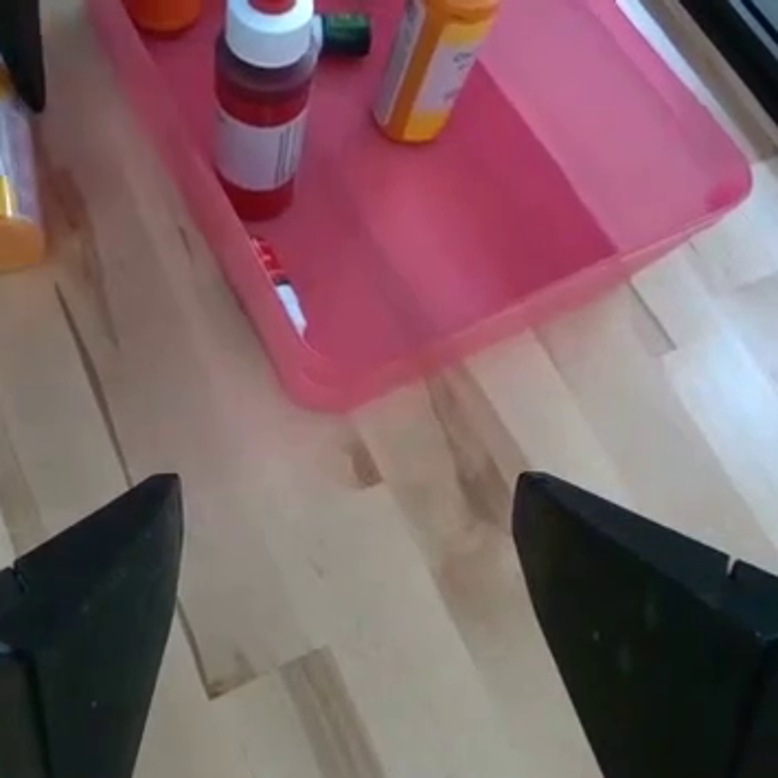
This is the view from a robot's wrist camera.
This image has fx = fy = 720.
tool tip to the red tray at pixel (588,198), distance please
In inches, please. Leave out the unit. 10.7
